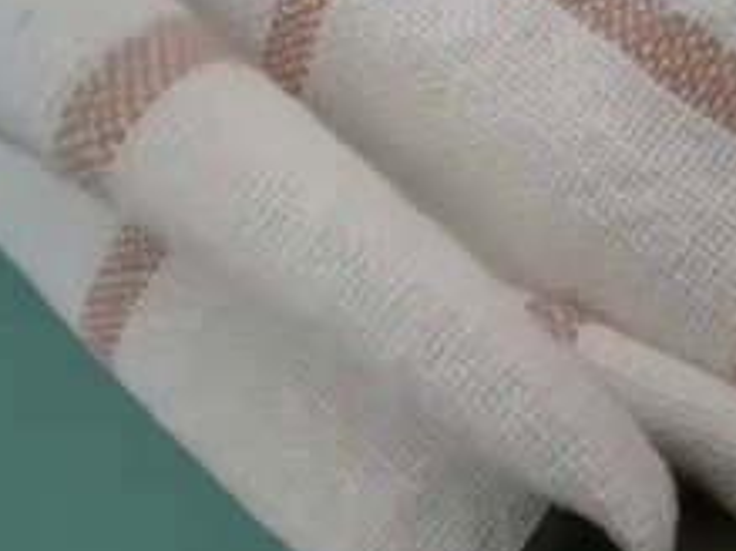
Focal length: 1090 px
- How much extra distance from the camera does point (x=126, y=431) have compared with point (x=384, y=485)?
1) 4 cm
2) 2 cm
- 1)
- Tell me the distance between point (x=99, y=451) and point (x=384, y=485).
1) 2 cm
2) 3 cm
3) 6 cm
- 3)
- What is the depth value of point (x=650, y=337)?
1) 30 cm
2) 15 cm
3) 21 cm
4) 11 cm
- 4)
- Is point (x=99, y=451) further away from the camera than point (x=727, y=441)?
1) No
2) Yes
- 2)
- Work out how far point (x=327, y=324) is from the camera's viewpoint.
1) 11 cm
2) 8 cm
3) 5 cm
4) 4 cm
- 1)
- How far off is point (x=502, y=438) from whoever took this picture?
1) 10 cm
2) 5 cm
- 1)
